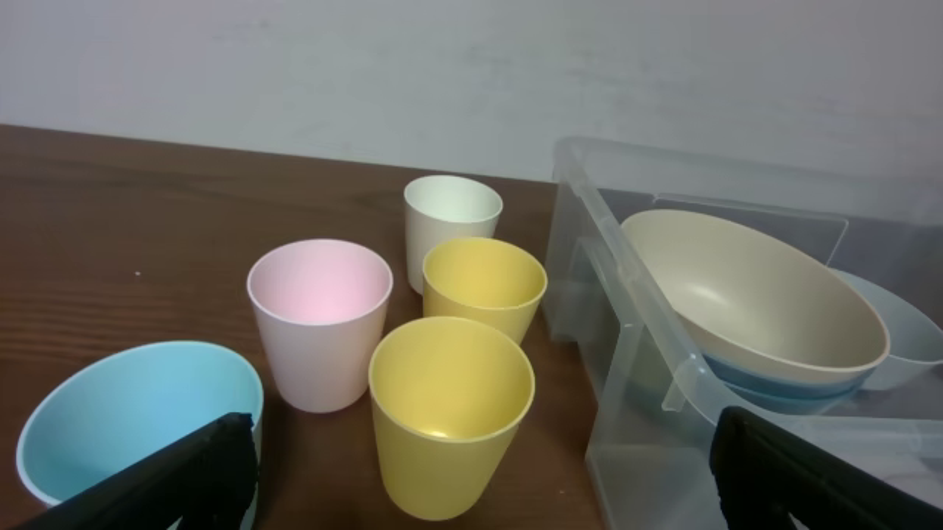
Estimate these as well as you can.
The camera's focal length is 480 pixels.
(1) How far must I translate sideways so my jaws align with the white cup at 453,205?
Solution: left: 0.7 inches
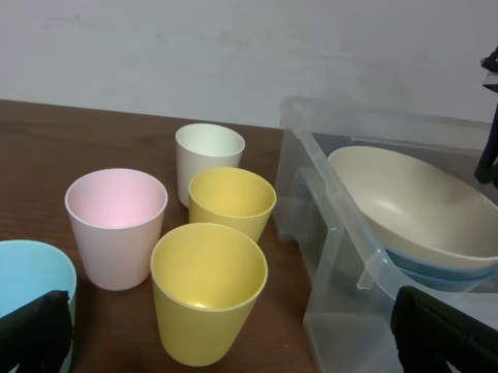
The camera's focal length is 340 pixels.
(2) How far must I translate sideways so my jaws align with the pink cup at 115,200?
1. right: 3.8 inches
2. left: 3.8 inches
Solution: 2. left: 3.8 inches
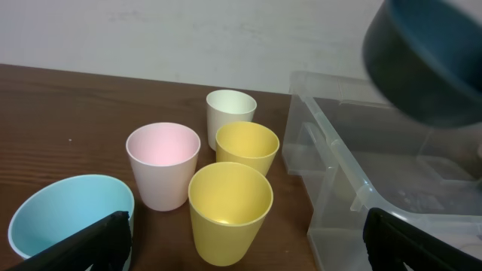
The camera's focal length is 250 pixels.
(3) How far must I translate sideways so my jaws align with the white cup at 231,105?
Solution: left: 0.7 inches
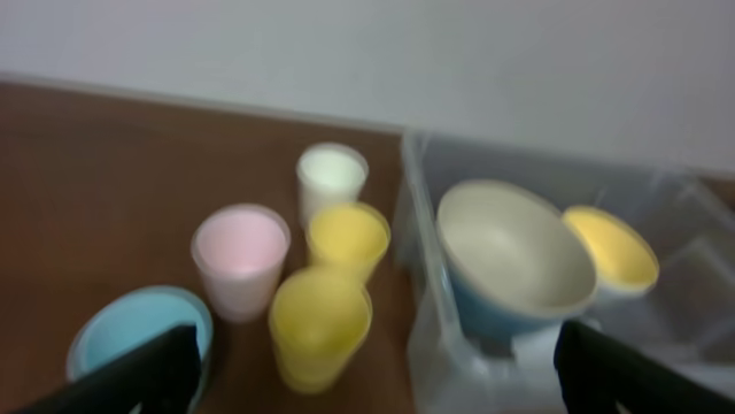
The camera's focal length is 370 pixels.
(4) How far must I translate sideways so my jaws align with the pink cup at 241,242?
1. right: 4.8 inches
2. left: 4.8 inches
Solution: 2. left: 4.8 inches
